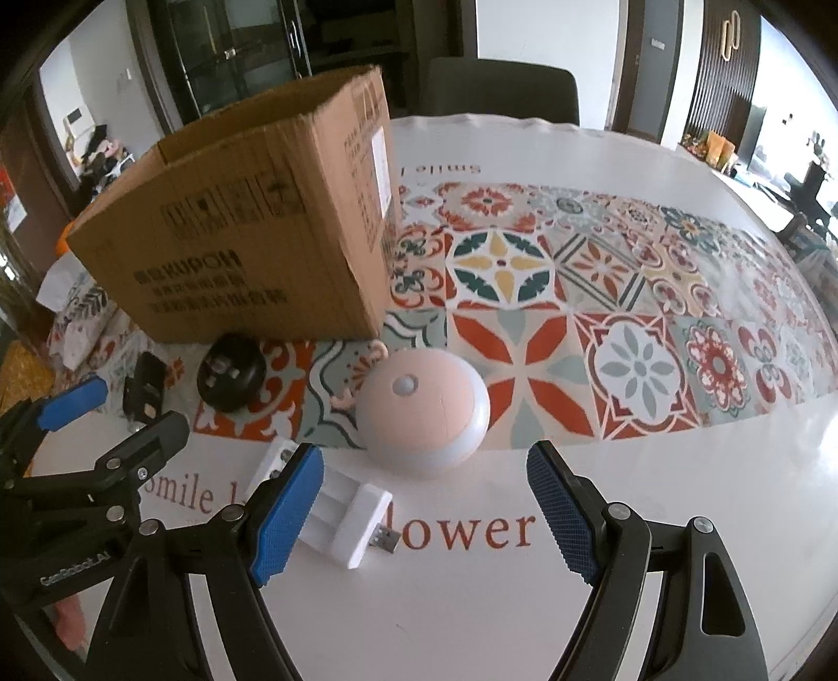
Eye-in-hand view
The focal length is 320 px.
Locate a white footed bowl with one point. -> not visible
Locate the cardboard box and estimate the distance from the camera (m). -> (x=246, y=236), 0.134 m
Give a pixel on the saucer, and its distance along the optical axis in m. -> not visible
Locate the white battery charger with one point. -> (x=335, y=506)
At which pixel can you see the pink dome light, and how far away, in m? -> (x=425, y=412), 0.153 m
